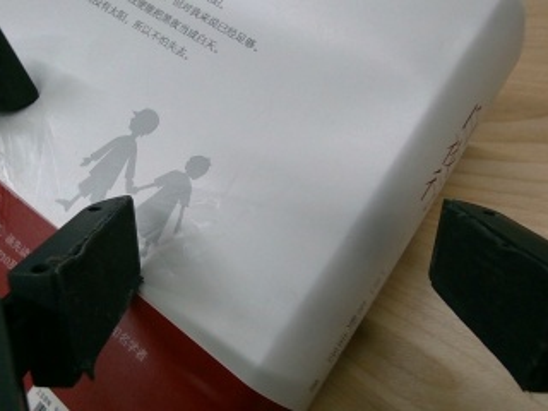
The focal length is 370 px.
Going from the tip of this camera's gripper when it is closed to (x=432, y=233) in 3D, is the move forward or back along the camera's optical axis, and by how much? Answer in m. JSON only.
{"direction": "forward", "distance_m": 0.035}

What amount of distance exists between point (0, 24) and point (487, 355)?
19.7 centimetres

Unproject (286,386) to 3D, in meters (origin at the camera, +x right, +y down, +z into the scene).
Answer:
(0.003, 0.047, 0.095)

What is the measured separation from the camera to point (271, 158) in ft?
0.33

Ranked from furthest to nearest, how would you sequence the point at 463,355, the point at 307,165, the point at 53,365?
the point at 463,355
the point at 307,165
the point at 53,365

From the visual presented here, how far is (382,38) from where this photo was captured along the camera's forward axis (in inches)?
4.00

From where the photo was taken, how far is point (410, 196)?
0.338 feet

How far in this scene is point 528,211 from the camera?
0.14 m

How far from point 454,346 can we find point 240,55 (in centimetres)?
11.2

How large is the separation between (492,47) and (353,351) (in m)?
0.10

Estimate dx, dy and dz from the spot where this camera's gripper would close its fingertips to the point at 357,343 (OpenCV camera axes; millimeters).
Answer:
(27, 40, 19)

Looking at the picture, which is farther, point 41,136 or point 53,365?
point 41,136

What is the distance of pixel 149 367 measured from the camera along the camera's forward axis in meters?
0.10

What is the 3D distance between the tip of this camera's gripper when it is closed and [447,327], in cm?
6.5

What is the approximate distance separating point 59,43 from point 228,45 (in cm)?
5.9

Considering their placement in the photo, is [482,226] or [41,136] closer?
[482,226]

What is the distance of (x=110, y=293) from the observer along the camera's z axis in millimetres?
76

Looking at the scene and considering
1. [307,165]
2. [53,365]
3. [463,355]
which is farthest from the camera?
[463,355]

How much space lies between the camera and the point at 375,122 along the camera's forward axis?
0.10 metres

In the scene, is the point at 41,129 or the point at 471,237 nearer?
the point at 471,237

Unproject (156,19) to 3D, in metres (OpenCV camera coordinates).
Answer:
(-0.037, -0.058, 0.113)

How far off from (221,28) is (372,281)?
0.09m

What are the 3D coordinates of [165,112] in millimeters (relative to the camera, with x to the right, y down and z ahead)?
(-32, -27, 107)

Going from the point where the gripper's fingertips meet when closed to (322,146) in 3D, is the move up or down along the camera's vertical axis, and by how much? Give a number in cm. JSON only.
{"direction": "up", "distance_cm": 2.4}

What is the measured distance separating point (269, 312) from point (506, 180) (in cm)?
11.6

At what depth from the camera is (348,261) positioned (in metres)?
0.10

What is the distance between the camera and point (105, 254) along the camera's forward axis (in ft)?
0.24
